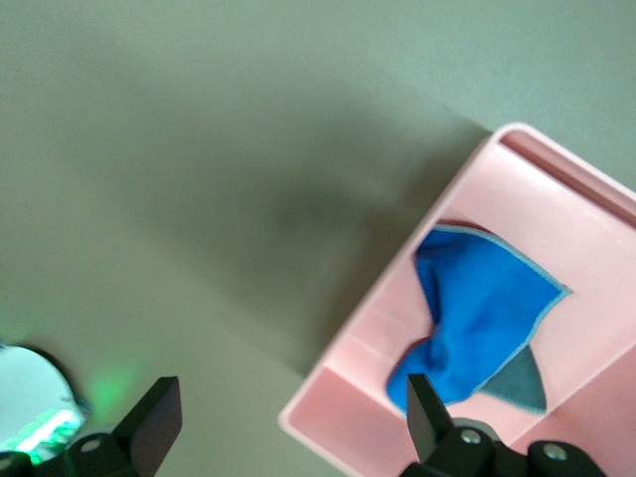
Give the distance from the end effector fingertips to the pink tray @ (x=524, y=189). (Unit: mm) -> 273 millimeters
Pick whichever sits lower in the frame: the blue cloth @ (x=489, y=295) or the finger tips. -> The finger tips
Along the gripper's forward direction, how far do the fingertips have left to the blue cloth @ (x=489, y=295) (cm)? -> 17.9 centimeters
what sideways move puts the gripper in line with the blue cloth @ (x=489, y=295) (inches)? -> Right: 6.5 inches
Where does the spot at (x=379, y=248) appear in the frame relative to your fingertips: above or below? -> Above
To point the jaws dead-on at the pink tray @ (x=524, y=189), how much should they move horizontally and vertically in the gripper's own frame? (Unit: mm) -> Right: 190 millimeters and up: 84 millimeters
